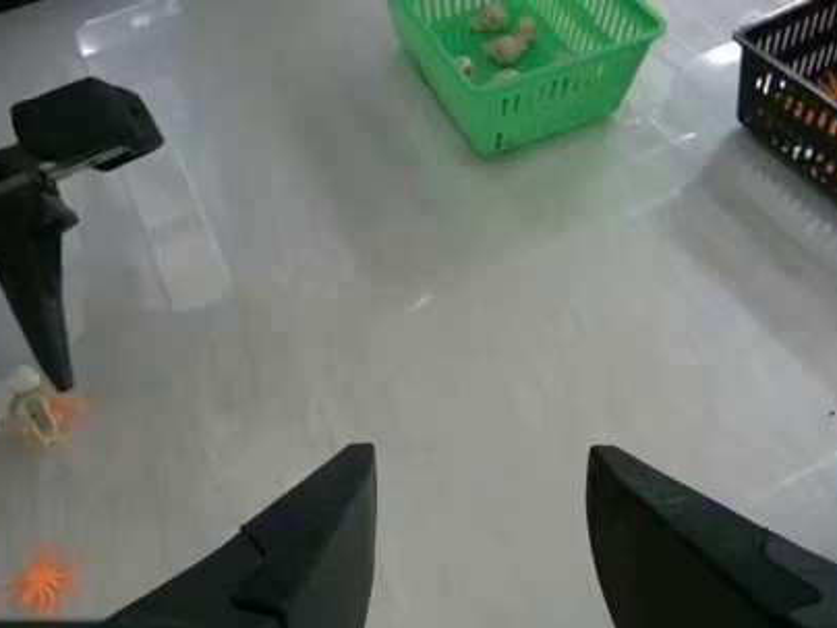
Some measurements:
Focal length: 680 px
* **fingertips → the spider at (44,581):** 24.0 cm
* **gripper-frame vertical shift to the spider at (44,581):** down 11.8 cm
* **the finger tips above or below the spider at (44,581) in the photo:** above
